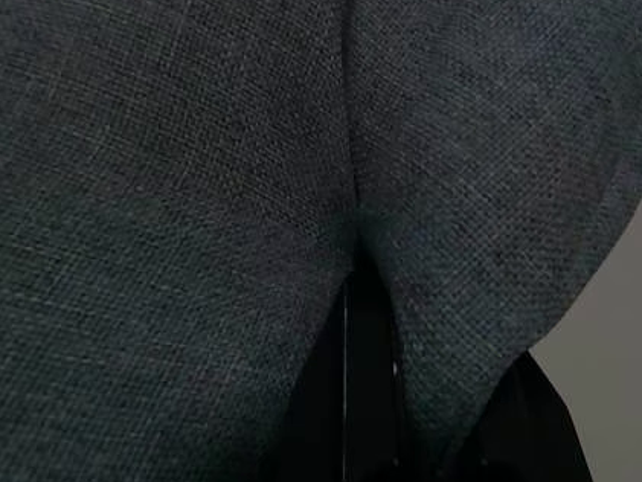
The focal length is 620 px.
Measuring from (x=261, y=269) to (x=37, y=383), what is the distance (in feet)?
0.100

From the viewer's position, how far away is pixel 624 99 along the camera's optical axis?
0.288 feet

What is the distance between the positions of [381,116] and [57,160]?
0.147 feet

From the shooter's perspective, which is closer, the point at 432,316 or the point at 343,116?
the point at 432,316

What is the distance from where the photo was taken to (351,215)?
0.095 meters

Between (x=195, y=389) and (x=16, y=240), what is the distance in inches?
1.11

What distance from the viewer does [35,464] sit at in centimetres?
7.1

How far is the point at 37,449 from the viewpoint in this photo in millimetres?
72

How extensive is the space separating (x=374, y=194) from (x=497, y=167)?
0.020 metres

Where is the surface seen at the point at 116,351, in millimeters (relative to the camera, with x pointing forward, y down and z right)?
(76, 13, -24)

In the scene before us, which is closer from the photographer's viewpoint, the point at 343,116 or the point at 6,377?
the point at 6,377

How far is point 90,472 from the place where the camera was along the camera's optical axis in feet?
0.237

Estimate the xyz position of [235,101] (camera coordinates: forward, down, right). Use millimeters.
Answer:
(88, -20, -12)

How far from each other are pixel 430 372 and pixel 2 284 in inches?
2.00

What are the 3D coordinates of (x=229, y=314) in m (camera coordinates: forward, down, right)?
(0.083, 0.010, -0.012)

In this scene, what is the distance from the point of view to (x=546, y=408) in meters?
0.068

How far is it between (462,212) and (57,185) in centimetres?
5.1

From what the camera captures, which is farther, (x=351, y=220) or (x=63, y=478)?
(x=351, y=220)

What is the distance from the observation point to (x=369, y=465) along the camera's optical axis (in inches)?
2.52

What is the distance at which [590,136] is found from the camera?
0.268ft

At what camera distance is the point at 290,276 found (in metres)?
0.089
